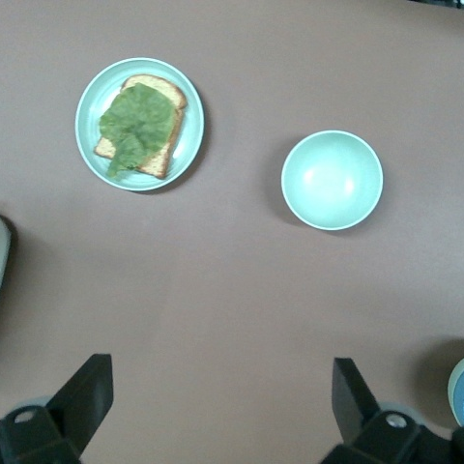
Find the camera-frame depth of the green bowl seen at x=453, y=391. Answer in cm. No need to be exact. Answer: 50 cm.
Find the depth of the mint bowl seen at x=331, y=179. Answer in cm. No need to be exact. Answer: 55 cm.
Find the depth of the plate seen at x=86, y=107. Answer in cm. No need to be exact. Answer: 58 cm.
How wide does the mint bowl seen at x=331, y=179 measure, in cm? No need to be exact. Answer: 14 cm.
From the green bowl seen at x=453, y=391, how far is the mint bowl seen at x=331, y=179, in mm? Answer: 333 mm.
